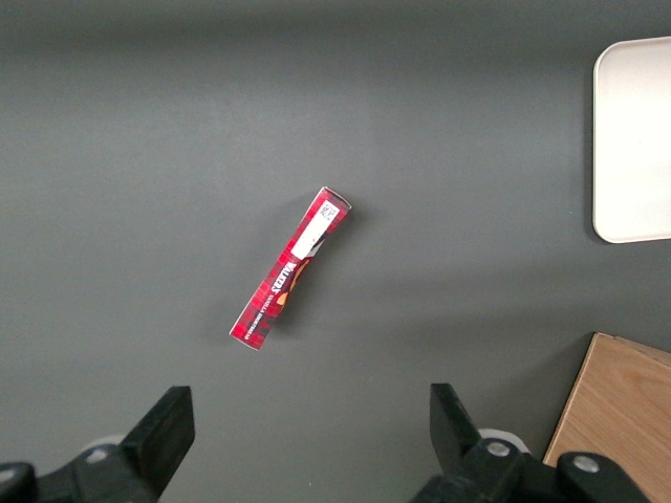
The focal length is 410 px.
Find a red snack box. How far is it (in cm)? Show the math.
Pixel: (290, 268)
Opposite edges: (242, 342), (338, 194)
Size in the image = sqrt((338 - 242)^2 + (342 - 194)^2) = 176 px
Physical size: about 21.8 cm
Distance from the camera = focal length * physical size / size in the image = 410 * 21.8 / 176 = 50.8 cm
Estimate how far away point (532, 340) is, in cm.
58.5
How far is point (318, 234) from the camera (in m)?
0.49
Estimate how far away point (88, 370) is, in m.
0.58
